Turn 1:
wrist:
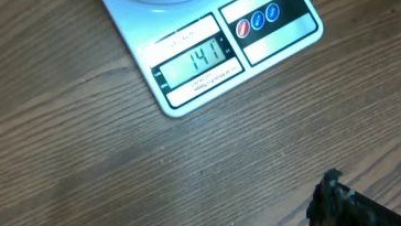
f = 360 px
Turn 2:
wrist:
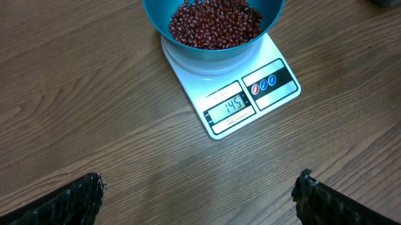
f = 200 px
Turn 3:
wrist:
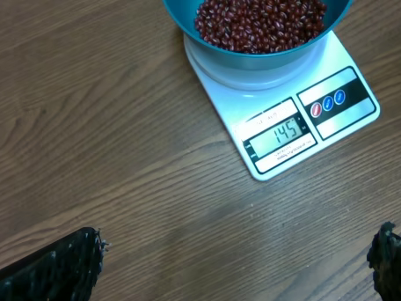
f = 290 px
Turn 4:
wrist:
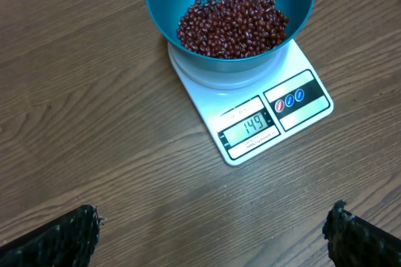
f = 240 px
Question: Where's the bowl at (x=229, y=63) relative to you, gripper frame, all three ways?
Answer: 1.3 centimetres right, 3.3 centimetres up, 15.9 centimetres forward

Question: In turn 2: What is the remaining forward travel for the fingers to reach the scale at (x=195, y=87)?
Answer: 21.1 centimetres

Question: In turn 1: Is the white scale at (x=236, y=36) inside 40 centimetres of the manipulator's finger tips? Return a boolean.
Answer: true

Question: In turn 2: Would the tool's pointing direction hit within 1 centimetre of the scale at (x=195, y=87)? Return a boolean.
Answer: false

